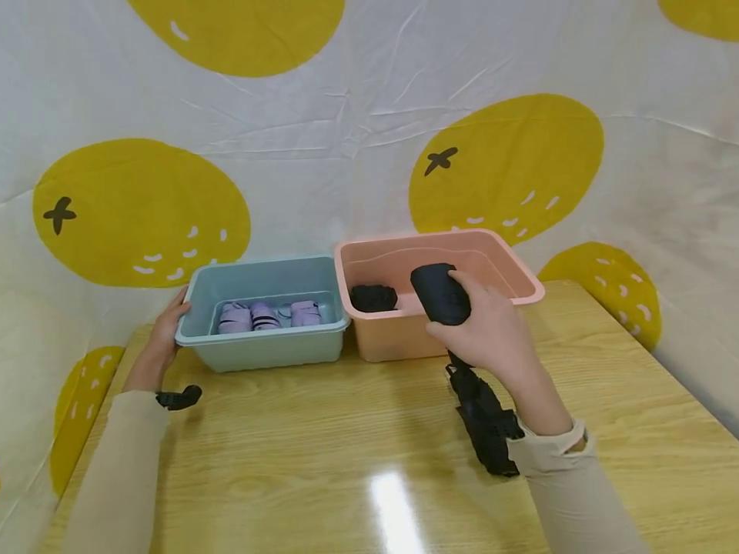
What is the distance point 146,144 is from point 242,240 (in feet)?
0.78

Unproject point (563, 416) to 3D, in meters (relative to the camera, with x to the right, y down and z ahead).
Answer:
(0.185, 0.149, 0.367)

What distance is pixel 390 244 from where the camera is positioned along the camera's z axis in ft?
2.40

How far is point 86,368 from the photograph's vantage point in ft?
1.83

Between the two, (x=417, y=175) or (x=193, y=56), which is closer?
(x=193, y=56)

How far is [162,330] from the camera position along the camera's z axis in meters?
0.53

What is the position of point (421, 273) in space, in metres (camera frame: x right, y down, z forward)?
(0.070, -0.005, 0.492)

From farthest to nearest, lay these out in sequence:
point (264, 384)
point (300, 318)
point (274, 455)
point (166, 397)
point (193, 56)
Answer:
point (300, 318), point (264, 384), point (274, 455), point (166, 397), point (193, 56)

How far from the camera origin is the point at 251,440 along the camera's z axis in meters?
0.56

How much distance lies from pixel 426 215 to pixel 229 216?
1.221 ft

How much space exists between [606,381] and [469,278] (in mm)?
413

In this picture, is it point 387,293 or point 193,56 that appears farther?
point 387,293

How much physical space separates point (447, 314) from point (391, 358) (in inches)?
10.67

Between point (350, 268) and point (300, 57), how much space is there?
0.42m

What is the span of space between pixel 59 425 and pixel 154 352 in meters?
0.18

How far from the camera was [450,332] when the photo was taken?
40.3cm

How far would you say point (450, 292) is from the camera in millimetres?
456

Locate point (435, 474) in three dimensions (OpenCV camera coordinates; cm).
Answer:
(9.6, 32.3, 54.1)

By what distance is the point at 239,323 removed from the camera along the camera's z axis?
2.291 ft

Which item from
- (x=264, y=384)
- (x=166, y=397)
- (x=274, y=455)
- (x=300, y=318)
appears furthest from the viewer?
(x=300, y=318)

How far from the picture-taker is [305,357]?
2.101 ft

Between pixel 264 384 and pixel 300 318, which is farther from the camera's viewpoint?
pixel 300 318

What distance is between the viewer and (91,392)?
0.56 metres
